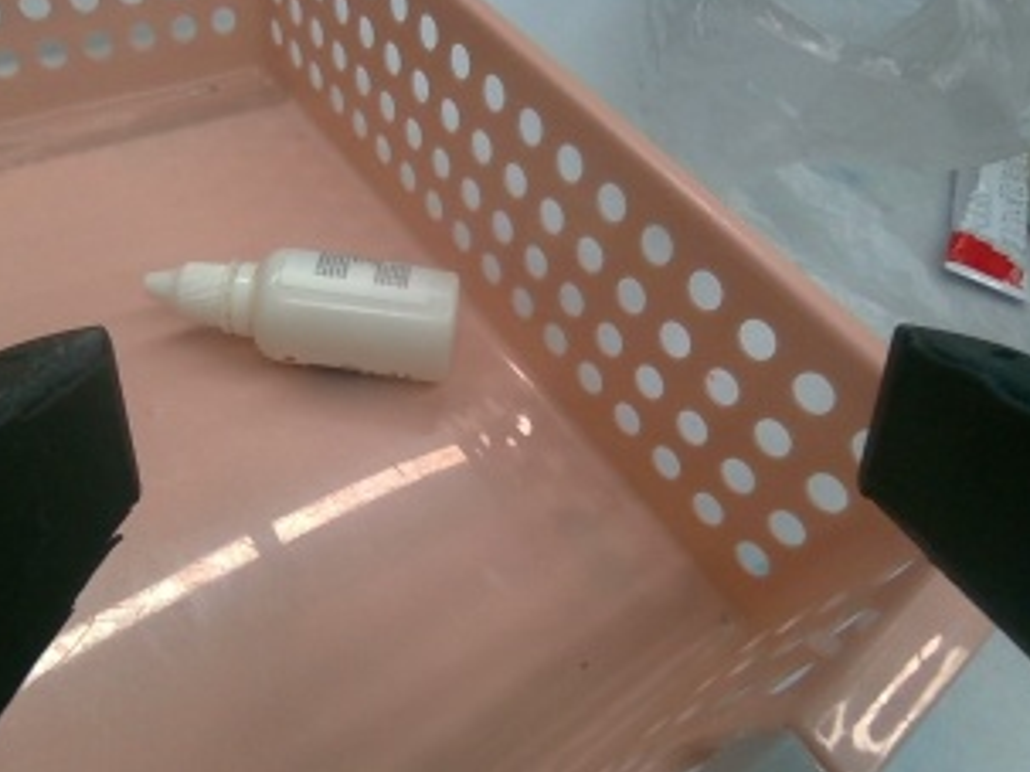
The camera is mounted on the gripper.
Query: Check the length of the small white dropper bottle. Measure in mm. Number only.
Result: 83
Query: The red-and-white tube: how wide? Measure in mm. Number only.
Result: 31
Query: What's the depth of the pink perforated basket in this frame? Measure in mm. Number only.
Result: 166
